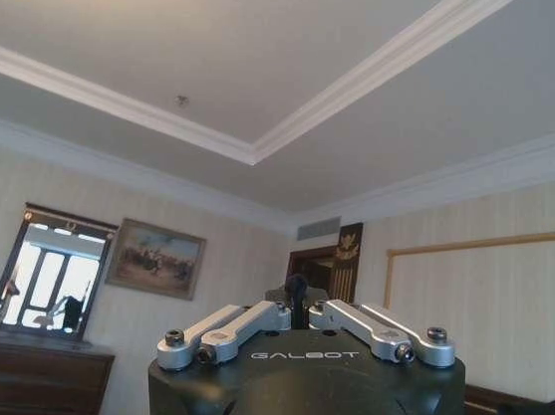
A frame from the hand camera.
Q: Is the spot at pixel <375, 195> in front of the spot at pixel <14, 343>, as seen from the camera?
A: Nope
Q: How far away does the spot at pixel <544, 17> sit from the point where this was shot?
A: Approximately 1.3 metres
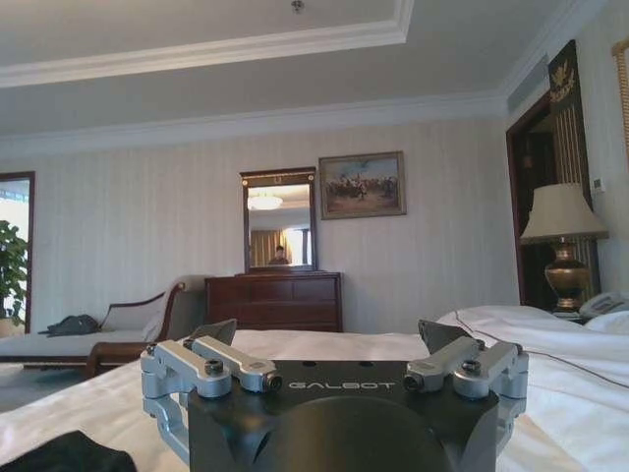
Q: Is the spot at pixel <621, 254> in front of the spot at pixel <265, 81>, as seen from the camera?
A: Yep
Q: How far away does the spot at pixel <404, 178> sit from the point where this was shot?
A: Approximately 3.5 metres
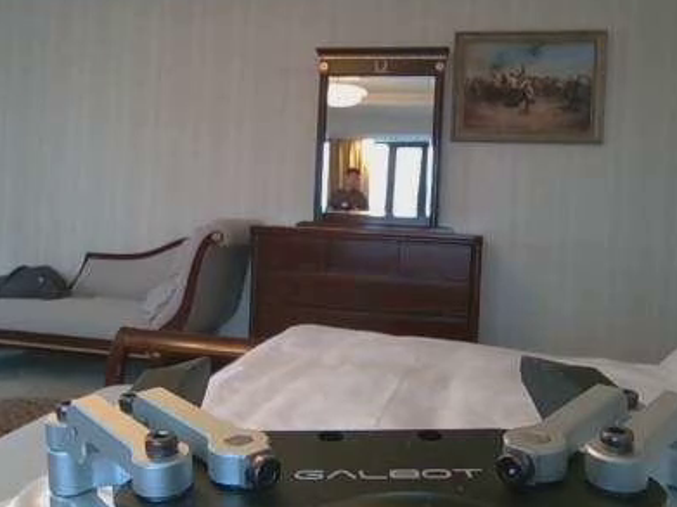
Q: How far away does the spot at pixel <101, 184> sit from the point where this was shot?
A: Approximately 4.0 metres
